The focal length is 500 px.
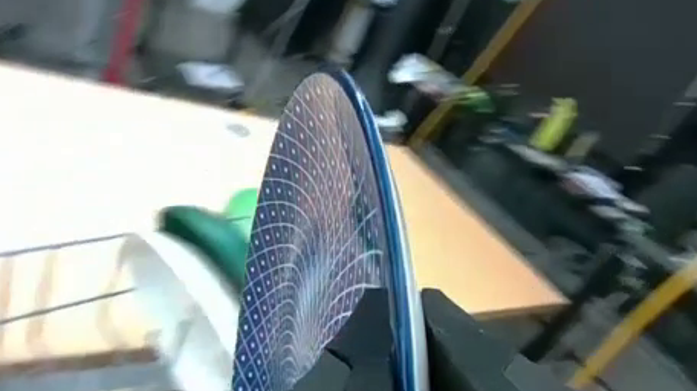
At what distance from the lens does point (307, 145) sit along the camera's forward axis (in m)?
0.17

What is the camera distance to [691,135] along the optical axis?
287.5 cm

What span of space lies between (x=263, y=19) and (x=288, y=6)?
210 mm

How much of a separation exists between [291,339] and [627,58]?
3.48m

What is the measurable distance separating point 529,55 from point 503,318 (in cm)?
270.6

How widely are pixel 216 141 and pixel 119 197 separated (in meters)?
0.38

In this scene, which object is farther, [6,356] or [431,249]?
[431,249]

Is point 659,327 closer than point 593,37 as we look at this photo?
Yes

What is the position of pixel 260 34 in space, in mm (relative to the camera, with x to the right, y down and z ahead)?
(-680, -1240, 3911)

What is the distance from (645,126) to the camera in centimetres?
302.3

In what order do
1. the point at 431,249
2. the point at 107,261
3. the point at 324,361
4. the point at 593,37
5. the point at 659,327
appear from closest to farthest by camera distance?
the point at 324,361
the point at 107,261
the point at 659,327
the point at 431,249
the point at 593,37

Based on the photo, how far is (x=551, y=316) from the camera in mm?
1239

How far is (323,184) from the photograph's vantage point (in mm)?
160

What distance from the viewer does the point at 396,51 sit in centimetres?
218.0

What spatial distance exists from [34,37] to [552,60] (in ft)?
10.36

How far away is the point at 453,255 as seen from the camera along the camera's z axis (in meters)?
1.21

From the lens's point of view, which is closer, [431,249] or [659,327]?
[659,327]

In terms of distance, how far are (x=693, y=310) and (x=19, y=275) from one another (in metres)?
1.06

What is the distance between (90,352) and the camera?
528 millimetres

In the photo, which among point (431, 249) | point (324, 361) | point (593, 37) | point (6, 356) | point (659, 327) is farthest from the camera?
point (593, 37)

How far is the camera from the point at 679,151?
114.51 inches

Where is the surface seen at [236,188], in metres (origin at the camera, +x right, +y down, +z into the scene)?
(-0.227, -0.013, 1.003)

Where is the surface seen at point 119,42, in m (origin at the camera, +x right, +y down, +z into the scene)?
(-1.377, -0.922, 3.031)
